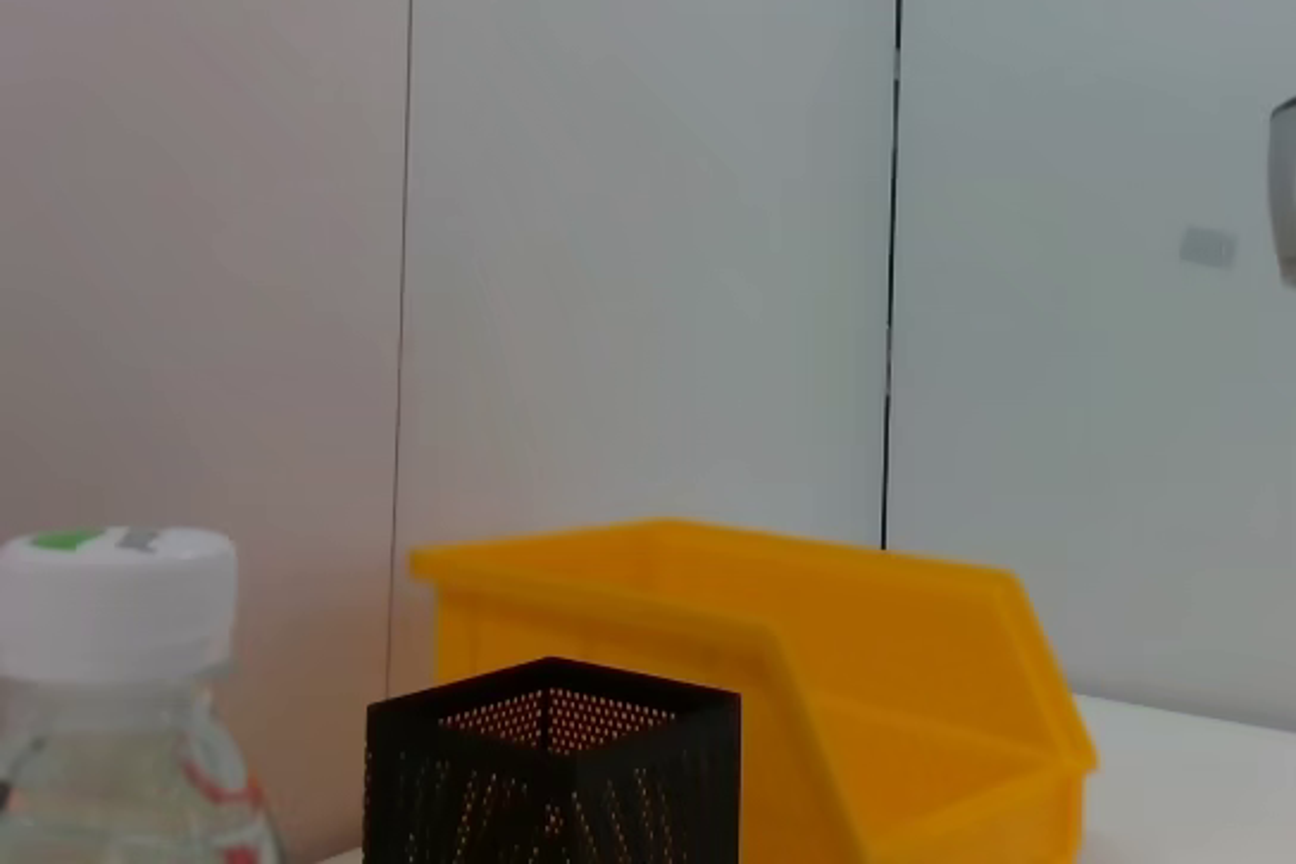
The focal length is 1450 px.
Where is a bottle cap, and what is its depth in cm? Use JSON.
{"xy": [117, 591], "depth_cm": 19.3}
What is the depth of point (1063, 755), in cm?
50.5
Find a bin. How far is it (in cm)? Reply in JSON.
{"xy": [787, 672], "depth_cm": 42.9}
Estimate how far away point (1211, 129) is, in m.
0.818
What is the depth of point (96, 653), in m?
0.193
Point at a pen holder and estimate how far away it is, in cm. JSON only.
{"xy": [549, 769], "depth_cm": 33.7}
